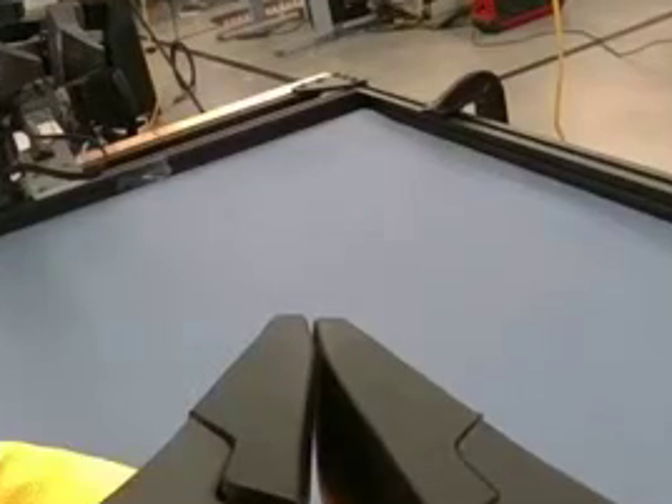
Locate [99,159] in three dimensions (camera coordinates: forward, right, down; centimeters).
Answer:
(68.6, -20.7, -8.1)

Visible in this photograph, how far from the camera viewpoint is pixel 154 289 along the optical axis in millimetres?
506

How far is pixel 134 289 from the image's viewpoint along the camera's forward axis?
51.1cm

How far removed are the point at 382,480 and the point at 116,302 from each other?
45.1 centimetres

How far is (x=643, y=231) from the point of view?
46.3cm

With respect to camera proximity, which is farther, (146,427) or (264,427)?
(146,427)

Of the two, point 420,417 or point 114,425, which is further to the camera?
point 114,425

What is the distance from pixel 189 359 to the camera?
1.408 ft

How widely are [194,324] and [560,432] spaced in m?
0.21

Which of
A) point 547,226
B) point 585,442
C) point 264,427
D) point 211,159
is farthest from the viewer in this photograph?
point 211,159

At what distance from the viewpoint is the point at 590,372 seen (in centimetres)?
36.4

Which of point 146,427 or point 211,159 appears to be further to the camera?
point 211,159

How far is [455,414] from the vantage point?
0.256 feet

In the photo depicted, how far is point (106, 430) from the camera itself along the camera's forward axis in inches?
15.20

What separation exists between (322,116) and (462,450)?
0.70m

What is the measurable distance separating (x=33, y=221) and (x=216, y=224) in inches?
7.07

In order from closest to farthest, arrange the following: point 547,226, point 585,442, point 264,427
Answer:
point 264,427, point 585,442, point 547,226

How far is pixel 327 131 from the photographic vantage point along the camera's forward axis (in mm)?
721

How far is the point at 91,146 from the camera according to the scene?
0.69 meters

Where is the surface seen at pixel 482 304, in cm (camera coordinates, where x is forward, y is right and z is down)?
(42.7, 7.2, 2.6)

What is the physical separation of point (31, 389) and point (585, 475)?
0.28m

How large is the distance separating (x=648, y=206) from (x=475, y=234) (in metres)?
0.10

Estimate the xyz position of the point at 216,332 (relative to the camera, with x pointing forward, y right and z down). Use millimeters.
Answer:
(451, -67, 44)
